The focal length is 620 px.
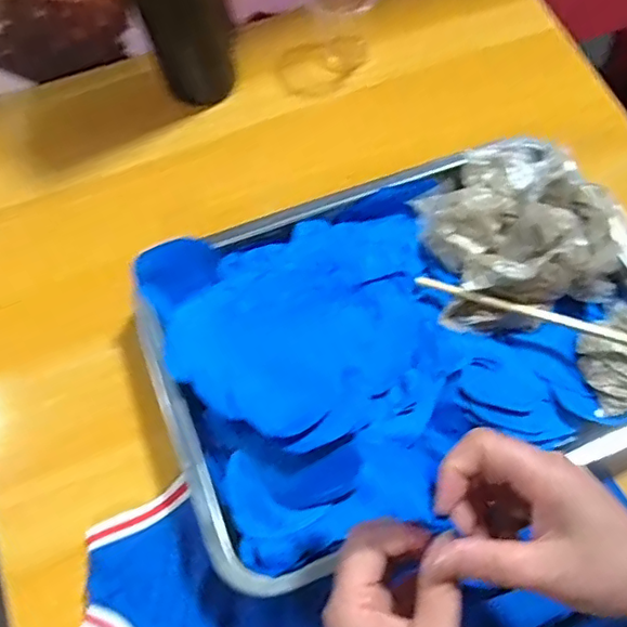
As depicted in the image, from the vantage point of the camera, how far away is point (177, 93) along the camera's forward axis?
0.634 metres

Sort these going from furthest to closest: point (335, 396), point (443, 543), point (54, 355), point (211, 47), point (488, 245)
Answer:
point (211, 47)
point (54, 355)
point (488, 245)
point (335, 396)
point (443, 543)

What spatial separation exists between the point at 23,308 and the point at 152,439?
0.196 meters

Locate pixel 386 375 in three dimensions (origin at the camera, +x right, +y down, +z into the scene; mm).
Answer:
(49, 42, 402)

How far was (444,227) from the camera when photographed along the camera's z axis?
458 mm

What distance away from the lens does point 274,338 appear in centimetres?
42.0

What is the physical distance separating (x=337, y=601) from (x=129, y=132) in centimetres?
51.1

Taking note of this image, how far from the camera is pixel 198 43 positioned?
60.7 cm

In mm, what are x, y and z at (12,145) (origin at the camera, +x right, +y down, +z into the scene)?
(-269, -148, 622)

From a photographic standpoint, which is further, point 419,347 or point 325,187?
point 325,187

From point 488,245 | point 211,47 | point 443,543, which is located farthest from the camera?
point 211,47

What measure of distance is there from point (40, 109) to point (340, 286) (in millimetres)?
373

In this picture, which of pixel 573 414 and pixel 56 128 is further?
pixel 56 128

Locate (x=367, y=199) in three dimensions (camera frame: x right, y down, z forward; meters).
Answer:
(0.047, -0.089, 0.508)

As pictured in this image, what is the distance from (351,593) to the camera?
269 mm

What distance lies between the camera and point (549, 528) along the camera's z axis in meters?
0.263

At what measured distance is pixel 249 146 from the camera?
0.639 meters

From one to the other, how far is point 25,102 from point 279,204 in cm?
24.6

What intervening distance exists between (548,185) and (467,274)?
0.089 metres

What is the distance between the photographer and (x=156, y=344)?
452 mm

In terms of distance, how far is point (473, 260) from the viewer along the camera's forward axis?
44.1 centimetres

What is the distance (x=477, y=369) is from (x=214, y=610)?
0.237 metres

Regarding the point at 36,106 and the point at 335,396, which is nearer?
the point at 335,396
